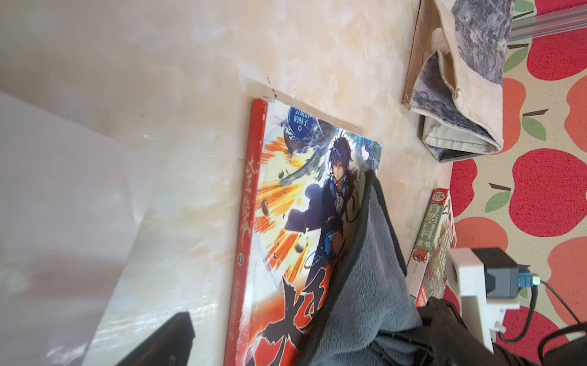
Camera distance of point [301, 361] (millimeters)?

190mm

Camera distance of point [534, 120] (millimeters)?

541mm

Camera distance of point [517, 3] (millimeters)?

528mm

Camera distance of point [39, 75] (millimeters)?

99mm

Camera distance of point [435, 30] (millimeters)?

313mm

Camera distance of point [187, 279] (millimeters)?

146mm

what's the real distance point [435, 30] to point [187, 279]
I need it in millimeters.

385mm

